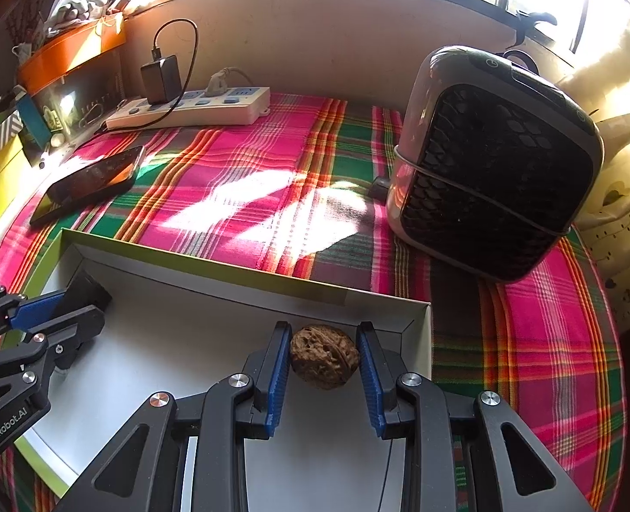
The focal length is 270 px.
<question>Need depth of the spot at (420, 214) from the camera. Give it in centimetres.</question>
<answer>14 centimetres.</answer>
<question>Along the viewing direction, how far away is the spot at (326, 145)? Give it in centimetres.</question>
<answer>25 centimetres.</answer>
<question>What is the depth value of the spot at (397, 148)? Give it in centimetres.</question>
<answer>14 centimetres.</answer>
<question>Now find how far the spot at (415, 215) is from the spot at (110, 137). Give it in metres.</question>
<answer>0.42 metres.</answer>
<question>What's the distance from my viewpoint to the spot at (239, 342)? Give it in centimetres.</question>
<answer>13 centimetres.</answer>
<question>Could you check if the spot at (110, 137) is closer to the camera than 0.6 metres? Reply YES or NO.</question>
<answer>YES.</answer>
